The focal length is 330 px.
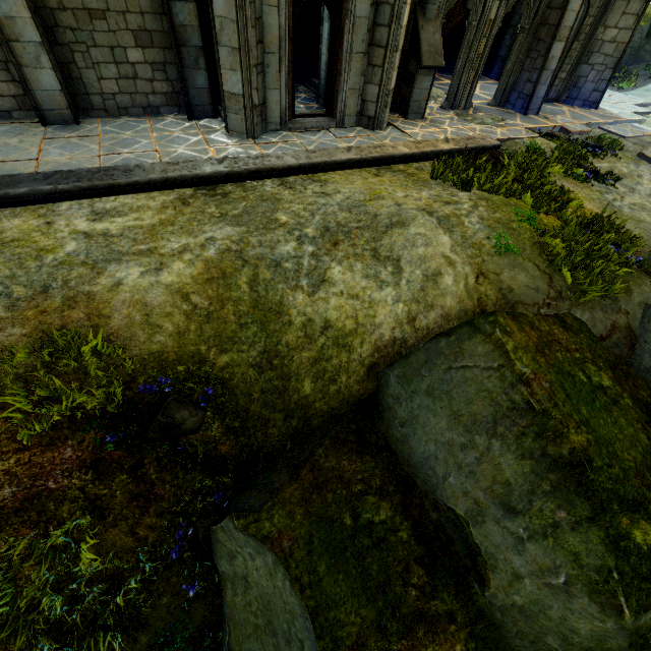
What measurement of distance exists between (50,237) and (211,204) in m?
2.54

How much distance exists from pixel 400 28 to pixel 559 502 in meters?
9.94

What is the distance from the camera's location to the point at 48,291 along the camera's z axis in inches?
173

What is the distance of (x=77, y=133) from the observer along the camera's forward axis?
7.34 meters

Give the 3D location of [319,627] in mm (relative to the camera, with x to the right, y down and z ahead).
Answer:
(-54, 2905, 3135)

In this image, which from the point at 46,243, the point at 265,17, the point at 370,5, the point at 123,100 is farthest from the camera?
the point at 123,100

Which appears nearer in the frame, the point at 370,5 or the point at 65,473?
the point at 65,473

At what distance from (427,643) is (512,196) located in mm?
6856

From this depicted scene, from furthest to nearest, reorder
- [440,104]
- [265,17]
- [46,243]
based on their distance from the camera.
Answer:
[440,104] → [265,17] → [46,243]

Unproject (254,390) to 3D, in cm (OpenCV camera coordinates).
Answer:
(-103, 94, 474)

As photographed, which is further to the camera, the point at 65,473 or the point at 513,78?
the point at 513,78

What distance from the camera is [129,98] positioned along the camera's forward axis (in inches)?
325

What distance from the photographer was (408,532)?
3.81 meters

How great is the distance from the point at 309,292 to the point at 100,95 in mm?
7890

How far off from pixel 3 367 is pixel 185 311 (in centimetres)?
206

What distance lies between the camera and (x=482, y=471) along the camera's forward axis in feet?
11.3

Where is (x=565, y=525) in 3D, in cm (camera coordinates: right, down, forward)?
(213, 178, 290)

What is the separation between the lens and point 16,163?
20.5 ft

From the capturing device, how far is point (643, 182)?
30.5 feet

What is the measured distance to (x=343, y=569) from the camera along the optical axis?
11.5ft

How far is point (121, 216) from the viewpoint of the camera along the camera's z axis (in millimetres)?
5637

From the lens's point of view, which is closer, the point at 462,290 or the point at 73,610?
the point at 73,610

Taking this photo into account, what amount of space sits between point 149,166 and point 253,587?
7.17 m
